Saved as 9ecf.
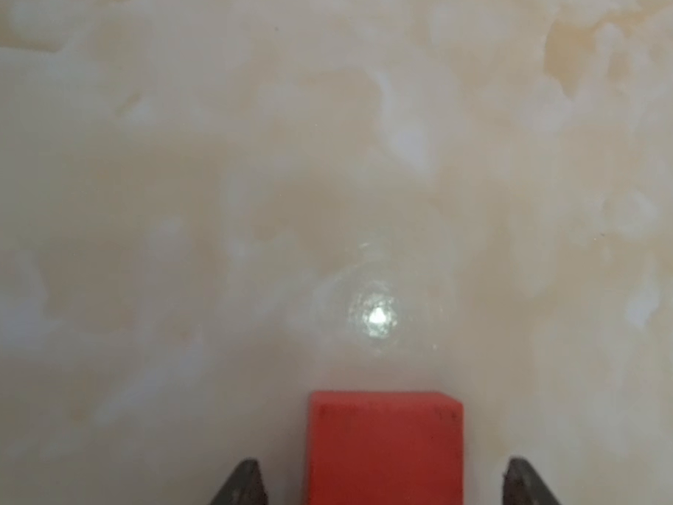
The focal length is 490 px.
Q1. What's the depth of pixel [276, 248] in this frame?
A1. 10.8 cm.

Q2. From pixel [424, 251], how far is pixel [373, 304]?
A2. 1.7 cm.

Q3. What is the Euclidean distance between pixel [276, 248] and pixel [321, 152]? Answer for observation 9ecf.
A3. 2.3 cm.

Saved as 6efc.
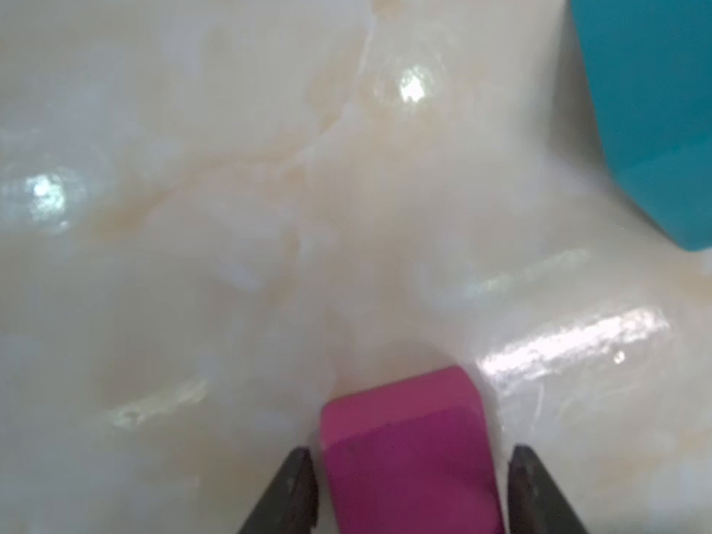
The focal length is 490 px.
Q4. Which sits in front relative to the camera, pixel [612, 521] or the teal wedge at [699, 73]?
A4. The teal wedge at [699, 73].

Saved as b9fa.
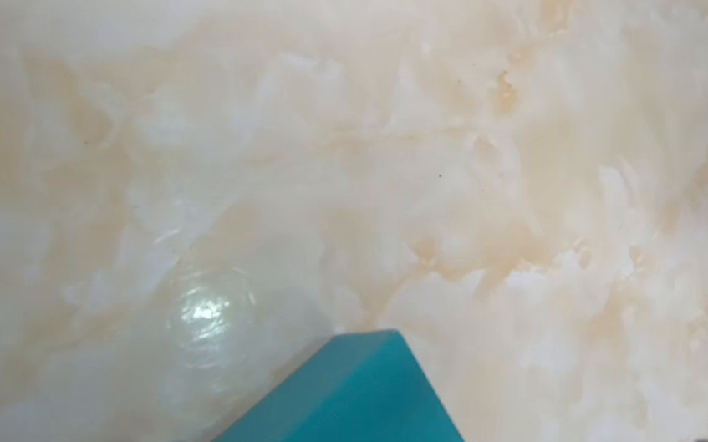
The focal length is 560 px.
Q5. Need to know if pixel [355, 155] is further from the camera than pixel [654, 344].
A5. Nope.

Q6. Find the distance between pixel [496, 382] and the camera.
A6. 16.0 cm.

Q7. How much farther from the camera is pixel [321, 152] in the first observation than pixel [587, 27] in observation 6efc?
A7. 3.1 cm.

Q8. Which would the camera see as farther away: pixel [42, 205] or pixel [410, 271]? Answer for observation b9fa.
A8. Pixel [410, 271].

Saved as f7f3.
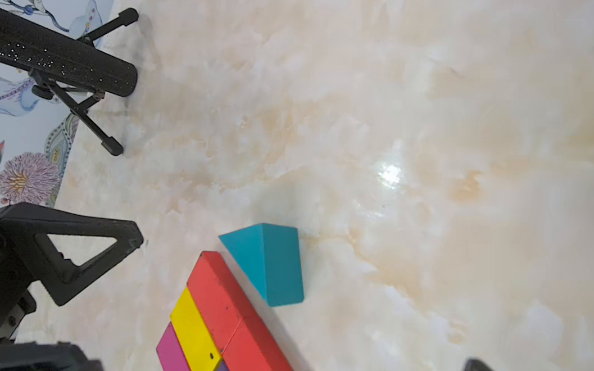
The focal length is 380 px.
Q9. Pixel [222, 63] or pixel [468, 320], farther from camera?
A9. Pixel [222, 63].

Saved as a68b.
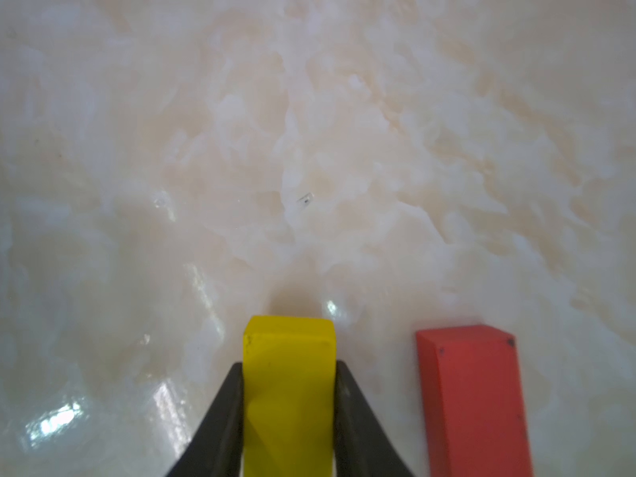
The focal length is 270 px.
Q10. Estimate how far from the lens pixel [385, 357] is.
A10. 11.4 cm.

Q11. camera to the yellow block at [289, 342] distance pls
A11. 8.6 cm.

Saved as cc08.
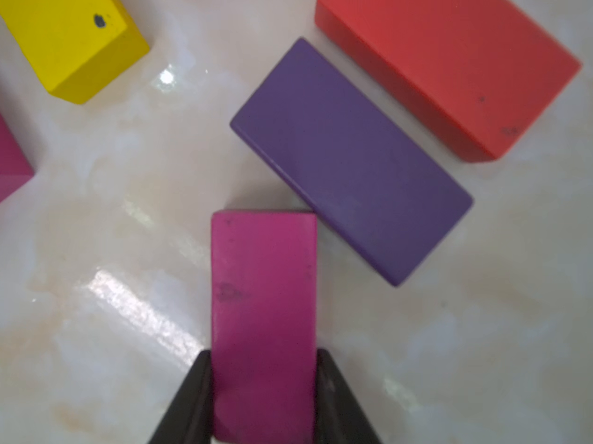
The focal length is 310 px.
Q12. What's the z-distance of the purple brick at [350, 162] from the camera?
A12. 8.3 cm.

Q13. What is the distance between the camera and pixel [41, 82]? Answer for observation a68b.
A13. 10.2 cm.

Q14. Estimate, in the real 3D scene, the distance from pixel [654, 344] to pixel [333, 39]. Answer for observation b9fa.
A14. 14.7 cm.

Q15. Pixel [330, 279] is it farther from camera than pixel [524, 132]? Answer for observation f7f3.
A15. Yep.

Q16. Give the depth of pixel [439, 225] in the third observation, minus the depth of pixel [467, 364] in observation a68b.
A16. 5.7 cm.

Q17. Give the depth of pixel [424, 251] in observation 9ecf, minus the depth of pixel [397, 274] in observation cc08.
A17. 2.7 cm.

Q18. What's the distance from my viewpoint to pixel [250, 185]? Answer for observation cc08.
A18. 9.7 cm.

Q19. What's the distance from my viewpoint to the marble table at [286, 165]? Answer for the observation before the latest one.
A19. 11.3 cm.

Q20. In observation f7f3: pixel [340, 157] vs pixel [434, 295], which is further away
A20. Pixel [340, 157].

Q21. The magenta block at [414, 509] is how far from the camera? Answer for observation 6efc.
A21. 8.9 cm.

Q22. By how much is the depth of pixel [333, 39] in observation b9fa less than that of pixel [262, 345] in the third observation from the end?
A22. 6.3 cm.

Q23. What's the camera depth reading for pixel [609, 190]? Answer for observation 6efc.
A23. 9.6 cm.

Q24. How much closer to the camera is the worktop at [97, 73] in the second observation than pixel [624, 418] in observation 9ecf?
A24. 2.4 cm.

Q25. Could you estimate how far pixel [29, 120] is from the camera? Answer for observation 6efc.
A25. 9.2 cm.

